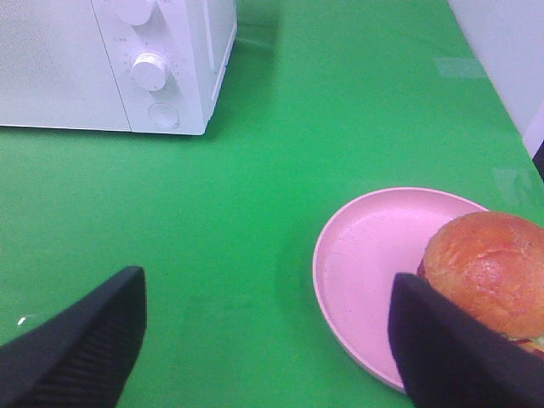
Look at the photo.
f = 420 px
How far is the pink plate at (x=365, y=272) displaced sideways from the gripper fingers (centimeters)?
9.4 centimeters to the right to line up with the pink plate at (x=365, y=272).
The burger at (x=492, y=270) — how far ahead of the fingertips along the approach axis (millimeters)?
Close to 149 millimeters.
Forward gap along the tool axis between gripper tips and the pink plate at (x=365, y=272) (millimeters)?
About 246 millimeters.
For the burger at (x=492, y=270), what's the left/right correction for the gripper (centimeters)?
It comes to 15.3 centimeters to the right.
